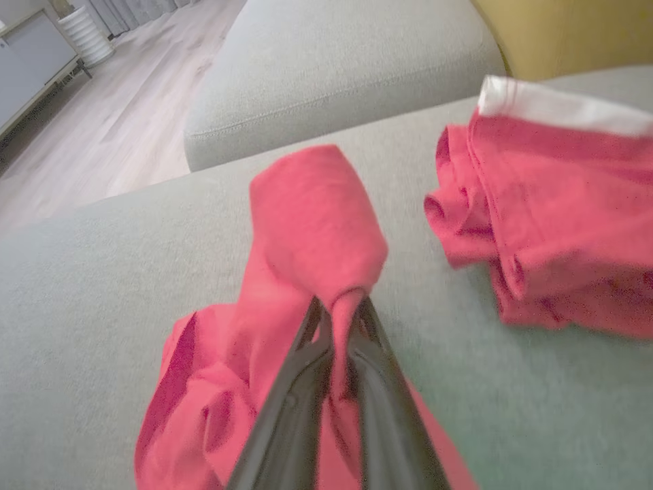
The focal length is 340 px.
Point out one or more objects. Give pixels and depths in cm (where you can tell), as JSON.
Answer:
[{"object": "white band", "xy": [576, 107]}, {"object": "garment", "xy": [309, 225], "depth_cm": 9.6}]

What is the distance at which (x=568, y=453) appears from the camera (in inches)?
5.75

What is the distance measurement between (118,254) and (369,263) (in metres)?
0.35

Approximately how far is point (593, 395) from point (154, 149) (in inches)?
63.83

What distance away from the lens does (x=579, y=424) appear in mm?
151

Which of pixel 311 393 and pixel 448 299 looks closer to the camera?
pixel 311 393

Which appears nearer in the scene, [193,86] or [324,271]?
[324,271]

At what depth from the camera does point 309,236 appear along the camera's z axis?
0.09m

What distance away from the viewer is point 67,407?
0.813ft

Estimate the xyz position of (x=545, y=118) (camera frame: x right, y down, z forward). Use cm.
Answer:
(13.1, -7.6, 20.1)

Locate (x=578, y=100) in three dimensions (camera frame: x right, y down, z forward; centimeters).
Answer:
(15.0, -8.6, 19.8)

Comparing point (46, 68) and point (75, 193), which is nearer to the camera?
point (75, 193)

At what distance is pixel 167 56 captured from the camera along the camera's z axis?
2.31 metres

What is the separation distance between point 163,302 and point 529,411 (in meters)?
0.27

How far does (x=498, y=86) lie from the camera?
0.20m

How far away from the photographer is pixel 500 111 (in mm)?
203

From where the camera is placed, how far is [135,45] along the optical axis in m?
2.88

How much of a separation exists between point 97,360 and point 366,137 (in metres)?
0.32
